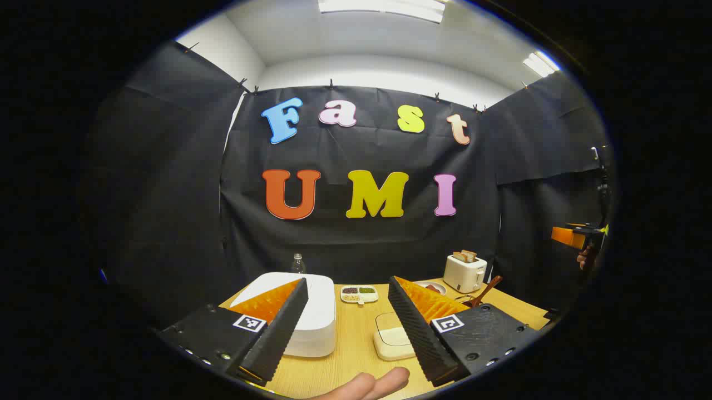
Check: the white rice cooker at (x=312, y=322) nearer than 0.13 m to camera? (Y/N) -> N.
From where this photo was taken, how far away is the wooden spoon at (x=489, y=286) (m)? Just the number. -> 0.323
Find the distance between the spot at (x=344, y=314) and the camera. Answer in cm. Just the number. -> 48.6
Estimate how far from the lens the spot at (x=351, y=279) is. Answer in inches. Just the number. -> 36.1
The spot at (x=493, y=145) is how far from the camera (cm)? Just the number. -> 84.2
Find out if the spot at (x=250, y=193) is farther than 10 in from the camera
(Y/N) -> Y.
